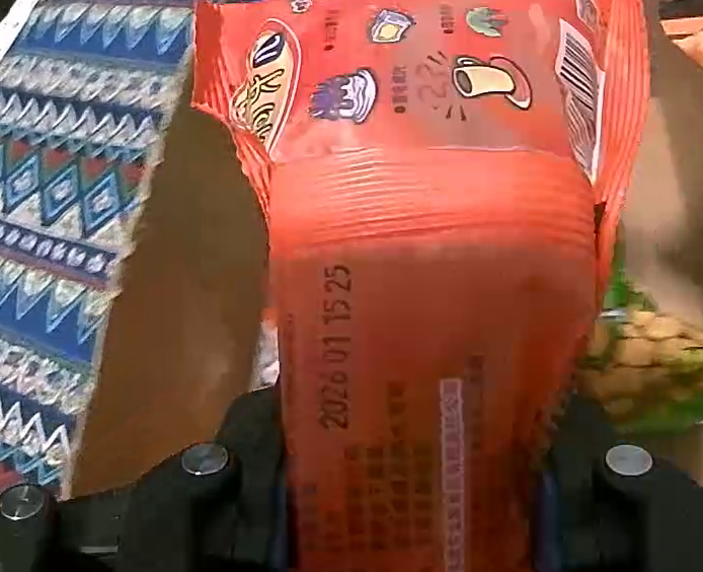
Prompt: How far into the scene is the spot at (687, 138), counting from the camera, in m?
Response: I'd say 0.272 metres.

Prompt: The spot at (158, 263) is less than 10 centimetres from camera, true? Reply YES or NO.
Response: NO

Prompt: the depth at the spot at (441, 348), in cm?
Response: Around 7.9 centimetres.

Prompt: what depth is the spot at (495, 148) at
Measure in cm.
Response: Looks like 8.6 centimetres.

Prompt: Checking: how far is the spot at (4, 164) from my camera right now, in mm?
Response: Roughly 392 millimetres.

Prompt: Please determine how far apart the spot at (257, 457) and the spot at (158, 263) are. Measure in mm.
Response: 152 millimetres

